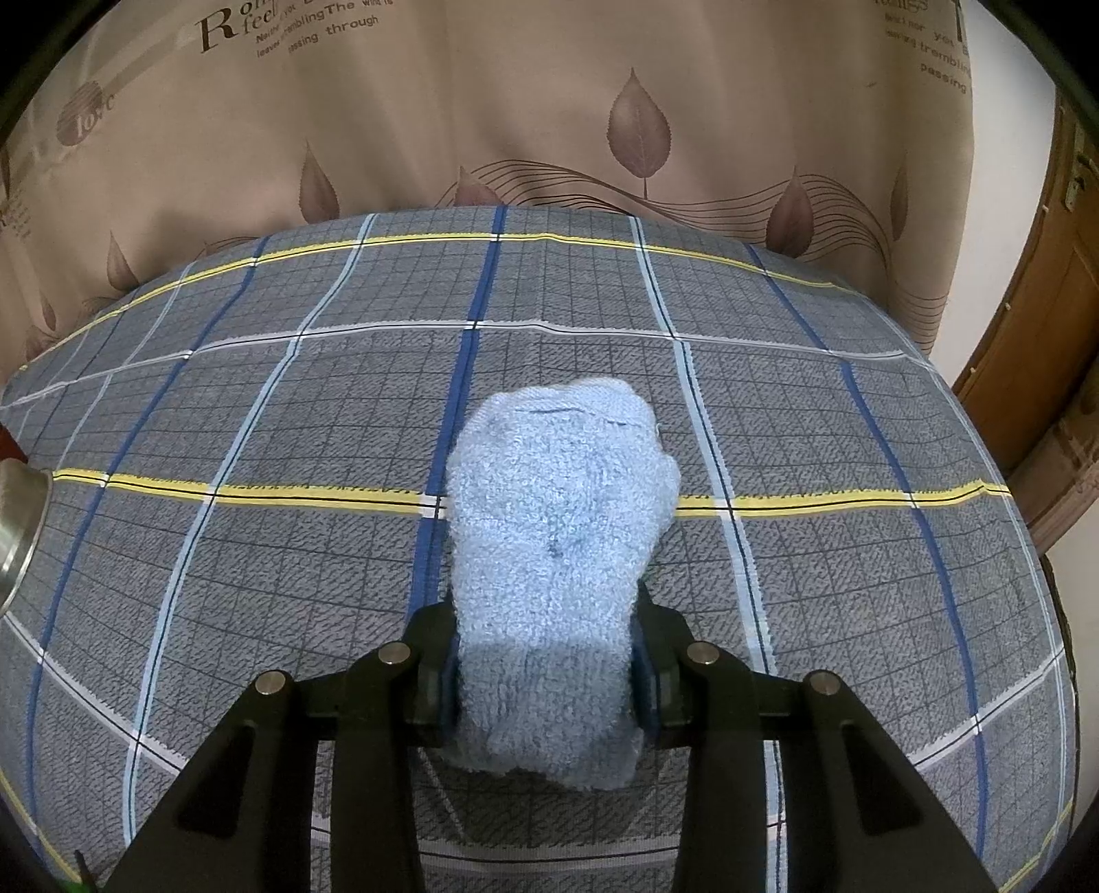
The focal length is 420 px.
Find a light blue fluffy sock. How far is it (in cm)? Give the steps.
Pixel: (556, 507)
Edges: (451, 564), (637, 590)
Size in pixels = sqrt((637 - 451)**2 + (590 - 564)**2) = 188 px
True size ~ 4.4 cm
Distance from the camera = focal length * true size / size in pixels = 420 * 4.4 / 188 = 9.8 cm
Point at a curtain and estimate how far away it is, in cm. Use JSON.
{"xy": [549, 103], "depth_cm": 22.9}
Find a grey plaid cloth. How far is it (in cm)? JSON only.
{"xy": [275, 549], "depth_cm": 12.4}
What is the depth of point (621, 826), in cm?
7.8
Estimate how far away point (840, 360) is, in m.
0.205
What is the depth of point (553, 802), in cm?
8.3
